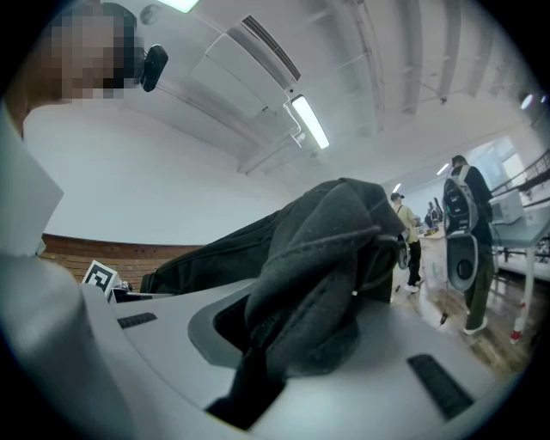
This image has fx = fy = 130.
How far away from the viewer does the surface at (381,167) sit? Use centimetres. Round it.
254 cm
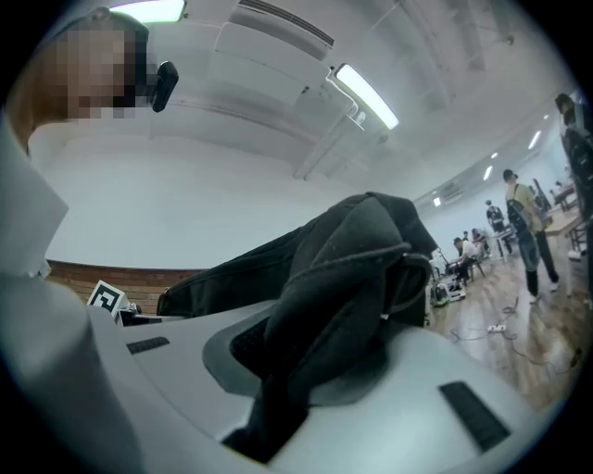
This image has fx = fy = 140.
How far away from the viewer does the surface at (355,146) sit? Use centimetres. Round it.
195 cm
